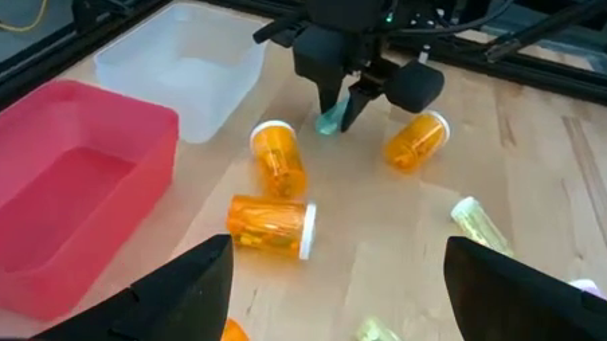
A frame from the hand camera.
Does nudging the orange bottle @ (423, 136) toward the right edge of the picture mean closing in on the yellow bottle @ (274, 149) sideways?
no
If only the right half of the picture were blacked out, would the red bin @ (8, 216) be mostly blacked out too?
no
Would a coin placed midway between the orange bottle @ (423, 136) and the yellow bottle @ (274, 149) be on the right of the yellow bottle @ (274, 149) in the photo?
yes
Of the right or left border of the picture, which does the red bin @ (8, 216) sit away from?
right
